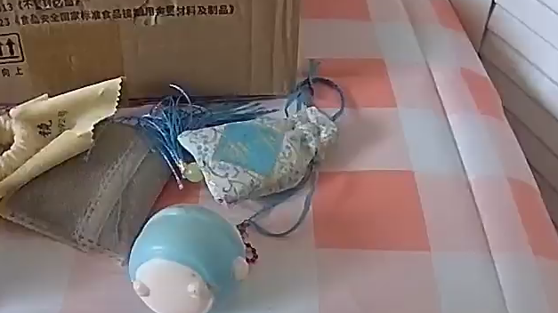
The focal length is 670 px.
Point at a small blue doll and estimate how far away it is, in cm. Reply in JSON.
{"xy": [190, 255], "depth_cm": 25.4}
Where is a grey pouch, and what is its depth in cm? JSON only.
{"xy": [96, 199], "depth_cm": 31.3}
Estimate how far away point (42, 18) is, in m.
0.337
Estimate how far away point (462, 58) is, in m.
0.428
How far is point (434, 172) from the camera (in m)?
0.342
